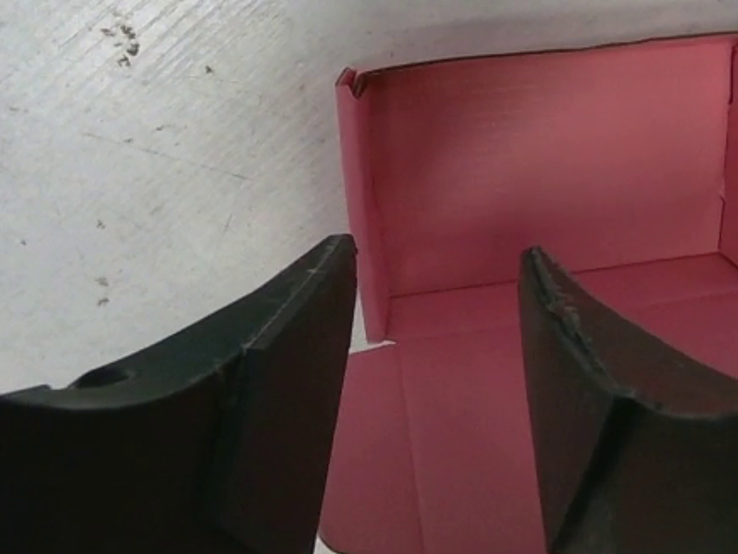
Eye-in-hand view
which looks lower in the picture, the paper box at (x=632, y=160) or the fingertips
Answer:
The fingertips.
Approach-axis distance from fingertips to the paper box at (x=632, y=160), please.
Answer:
6.4 cm.
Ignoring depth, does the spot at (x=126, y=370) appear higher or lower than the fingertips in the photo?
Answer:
Lower.
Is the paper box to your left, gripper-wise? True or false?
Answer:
False.
